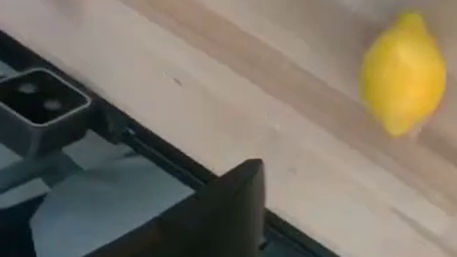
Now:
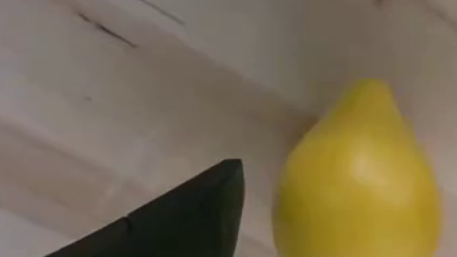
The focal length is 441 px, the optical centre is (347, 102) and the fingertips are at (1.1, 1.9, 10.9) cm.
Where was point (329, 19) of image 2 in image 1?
out of view
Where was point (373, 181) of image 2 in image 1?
[410, 64]
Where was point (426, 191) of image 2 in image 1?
[437, 71]
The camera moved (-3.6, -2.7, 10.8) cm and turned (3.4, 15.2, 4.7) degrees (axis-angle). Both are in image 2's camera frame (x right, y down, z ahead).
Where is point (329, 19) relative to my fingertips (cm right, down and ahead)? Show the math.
Same point in image 1: out of view, so can't triangulate
Estimated depth ≈ 12.5 cm
Right of the camera = (x - centre x) · depth / focal length = (329 - 347) · 12.5 / 441 = -0.5 cm
Down from the camera = (y - centre y) · depth / focal length = (19 - 102) · 12.5 / 441 = -2.4 cm
From the fingertips = (right, down, depth) - fingertips = (-0.5, -2.4, 12.5) - (1.1, 1.9, 10.9) = (-1.6, -4.3, 1.6) cm
Between the fingers? no
